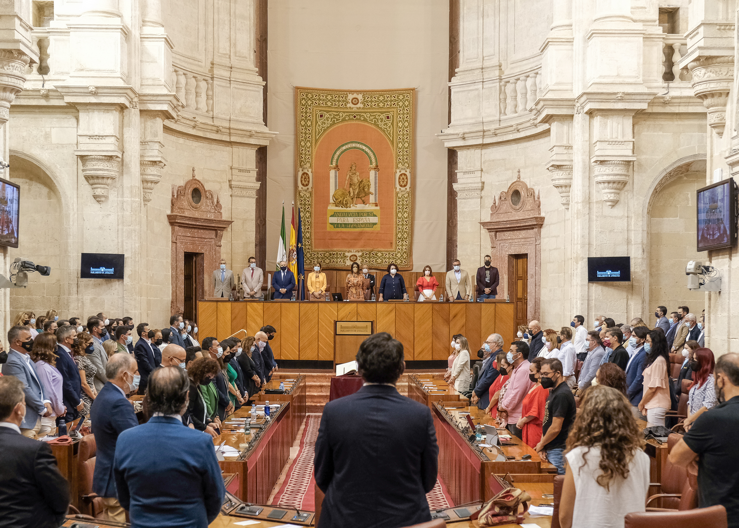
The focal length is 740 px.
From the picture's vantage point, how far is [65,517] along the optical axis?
9.64 ft

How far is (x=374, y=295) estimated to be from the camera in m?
16.8

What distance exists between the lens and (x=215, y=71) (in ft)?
53.3

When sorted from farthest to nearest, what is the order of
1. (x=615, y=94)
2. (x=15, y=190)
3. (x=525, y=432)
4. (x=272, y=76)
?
(x=272, y=76)
(x=615, y=94)
(x=15, y=190)
(x=525, y=432)

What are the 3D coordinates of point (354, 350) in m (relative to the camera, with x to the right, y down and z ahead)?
(-0.27, 1.59, 13.45)

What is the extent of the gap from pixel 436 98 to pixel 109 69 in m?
8.07

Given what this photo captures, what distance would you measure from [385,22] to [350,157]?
3.36 metres

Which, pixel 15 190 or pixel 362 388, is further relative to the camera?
pixel 15 190

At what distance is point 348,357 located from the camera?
43.8ft

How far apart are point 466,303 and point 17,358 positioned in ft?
29.5

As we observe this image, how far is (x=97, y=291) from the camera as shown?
1255cm

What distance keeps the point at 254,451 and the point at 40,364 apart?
7.39 feet

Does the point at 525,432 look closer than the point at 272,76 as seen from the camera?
Yes

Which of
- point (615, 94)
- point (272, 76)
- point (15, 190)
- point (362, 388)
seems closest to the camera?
point (362, 388)

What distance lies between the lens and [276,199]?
17594mm

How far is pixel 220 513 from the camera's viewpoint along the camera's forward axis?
13.2 feet

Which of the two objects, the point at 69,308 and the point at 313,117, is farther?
the point at 313,117

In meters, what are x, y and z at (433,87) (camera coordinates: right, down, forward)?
(1.55, -4.24, 17.72)

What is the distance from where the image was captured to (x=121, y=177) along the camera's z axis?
42.3 ft

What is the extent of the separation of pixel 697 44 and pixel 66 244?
10175 mm

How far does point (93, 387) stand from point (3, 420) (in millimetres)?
5522

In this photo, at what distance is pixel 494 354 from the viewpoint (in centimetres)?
905

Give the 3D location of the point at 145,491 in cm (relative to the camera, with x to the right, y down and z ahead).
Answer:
(-82, 84, 271)
